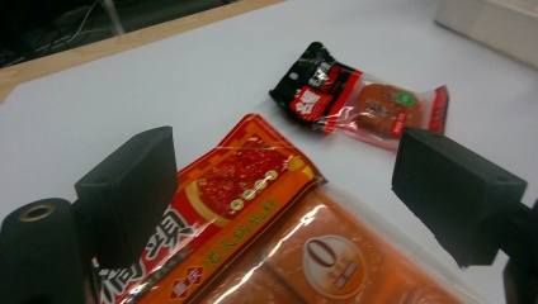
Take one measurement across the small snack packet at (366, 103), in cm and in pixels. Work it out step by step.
True size ≈ 14.9 cm
Edges: (286, 75), (443, 130)
Apparent size = √((443 - 286)² + (130 - 75)²) = 166 px
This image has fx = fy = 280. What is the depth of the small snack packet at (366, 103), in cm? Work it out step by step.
Depth = focal length · true size / apparent size = 280 · 14.9 / 166 = 25.1 cm
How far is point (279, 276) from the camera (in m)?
0.152
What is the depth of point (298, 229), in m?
0.170
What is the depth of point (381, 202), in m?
0.206
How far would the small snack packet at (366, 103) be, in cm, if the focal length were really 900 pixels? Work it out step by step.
Depth = focal length · true size / apparent size = 900 · 14.9 / 166 = 80.8 cm
